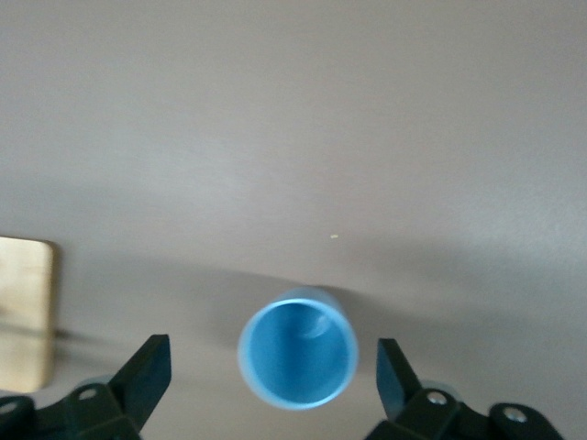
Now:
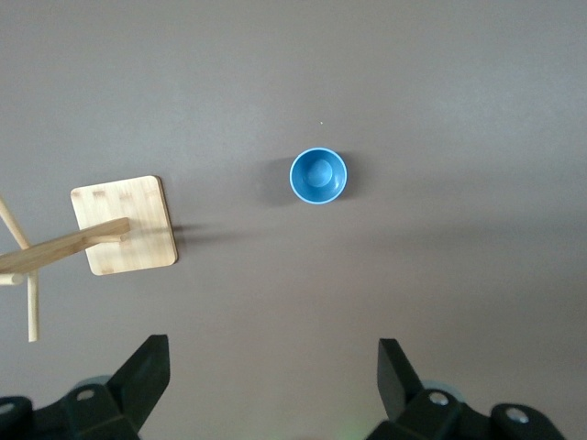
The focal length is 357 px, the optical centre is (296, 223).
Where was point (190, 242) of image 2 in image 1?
[76, 362]
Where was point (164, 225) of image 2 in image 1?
[36, 326]
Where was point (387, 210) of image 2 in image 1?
hidden
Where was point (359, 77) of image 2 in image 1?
[414, 180]
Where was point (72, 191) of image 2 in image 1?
out of view
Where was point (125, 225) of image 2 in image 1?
out of view
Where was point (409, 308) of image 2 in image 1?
out of view
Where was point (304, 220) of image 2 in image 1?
hidden
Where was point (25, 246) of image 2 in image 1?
out of view
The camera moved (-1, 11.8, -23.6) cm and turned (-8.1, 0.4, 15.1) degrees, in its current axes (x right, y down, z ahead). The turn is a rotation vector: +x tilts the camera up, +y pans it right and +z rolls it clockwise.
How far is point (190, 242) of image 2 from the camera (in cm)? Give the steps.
Same point in image 1: (76, 362)
Lens distortion: small
With the camera's turn undone = (76, 362) rotated by (8.1, -0.4, -15.1) degrees = (120, 357)
Disparity in y = 357 - 242 = 115 px
Pixels from centre = 357 - 223 = 134 px
Depth = (focal length * move down - pixels from centre * move ahead) / disparity = (357 * 11.8 - 134 * (-23.6)) / 115 = (4212.6 - (-3162.4)) / 115 = 7375 / 115 = 64.1 cm
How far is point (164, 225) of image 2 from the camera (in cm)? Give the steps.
Same point in image 1: (36, 326)
Lens distortion: small
With the camera's turn undone = (36, 326) rotated by (8.1, -0.4, -15.1) degrees = (71, 335)
Disparity in y = 335 - 225 = 110 px
Pixels from centre = 335 - 223 = 112 px
Depth = (focal length * move down - pixels from centre * move ahead) / disparity = (357 * 11.8 - 112 * (-23.6)) / 110 = (4212.6 - (-2643.2)) / 110 = 6855.8 / 110 = 62.3 cm
